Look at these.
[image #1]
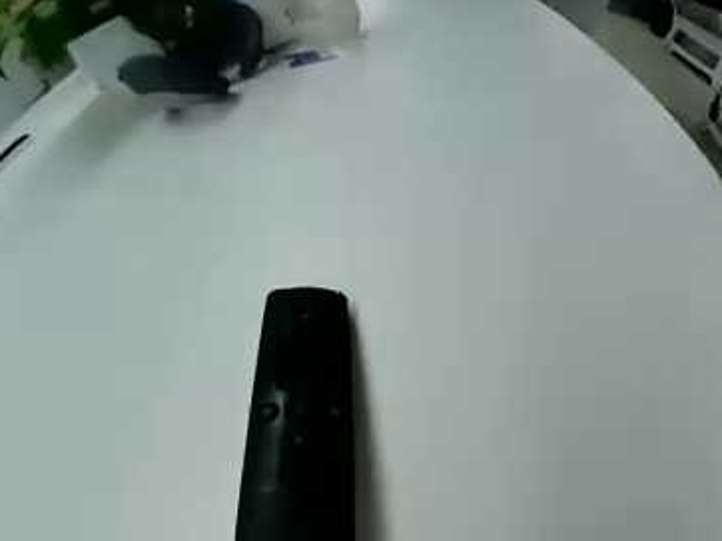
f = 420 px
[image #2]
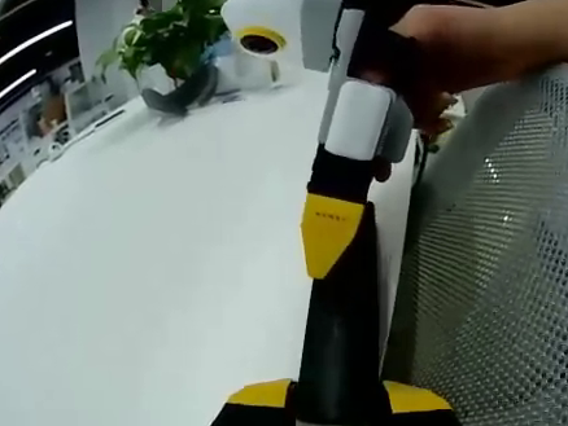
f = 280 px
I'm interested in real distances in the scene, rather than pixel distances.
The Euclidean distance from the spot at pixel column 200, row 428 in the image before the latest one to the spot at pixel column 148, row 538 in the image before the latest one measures 5.5 cm.
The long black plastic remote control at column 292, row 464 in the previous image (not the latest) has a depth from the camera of 12.2 cm.
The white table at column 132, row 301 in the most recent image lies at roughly 17.3 cm from the camera.
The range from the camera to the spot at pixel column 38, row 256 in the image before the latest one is 28.2 cm.
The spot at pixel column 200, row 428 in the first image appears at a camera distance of 16.5 cm.
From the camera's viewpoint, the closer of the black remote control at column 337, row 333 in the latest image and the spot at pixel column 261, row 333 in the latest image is the black remote control at column 337, row 333 in the latest image.
